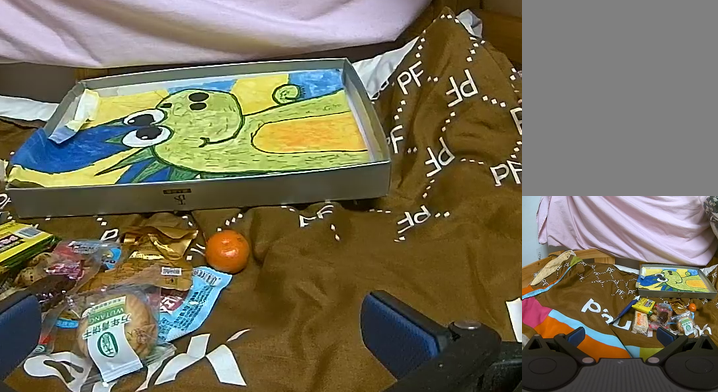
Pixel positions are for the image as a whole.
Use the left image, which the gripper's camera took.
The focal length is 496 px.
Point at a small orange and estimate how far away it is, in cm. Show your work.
Position in the image: (227, 251)
Edges: (206, 243), (249, 257)
Apparent size = √((249 - 206)² + (257 - 243)²) = 45 px
Physical size ≈ 3.4 cm
Distance from the camera = focal length · physical size / apparent size = 496 · 3.4 / 45 = 37.5 cm
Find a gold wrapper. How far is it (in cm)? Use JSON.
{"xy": [159, 243], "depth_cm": 38.2}
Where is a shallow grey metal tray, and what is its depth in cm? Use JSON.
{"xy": [196, 198], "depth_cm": 42.1}
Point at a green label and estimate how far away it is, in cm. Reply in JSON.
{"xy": [116, 336], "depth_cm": 26.5}
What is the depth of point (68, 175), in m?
0.50
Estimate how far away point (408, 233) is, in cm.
37.8
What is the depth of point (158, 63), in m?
0.62
